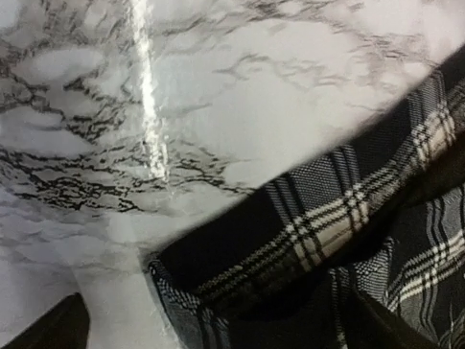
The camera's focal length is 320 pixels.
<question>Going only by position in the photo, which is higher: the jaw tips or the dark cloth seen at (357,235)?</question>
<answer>The dark cloth seen at (357,235) is higher in the photo.</answer>
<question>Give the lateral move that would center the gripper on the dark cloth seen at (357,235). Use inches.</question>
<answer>2.4 in to the right, roughly.</answer>
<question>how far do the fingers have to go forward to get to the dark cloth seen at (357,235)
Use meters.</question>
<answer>About 0.037 m, forward only.</answer>
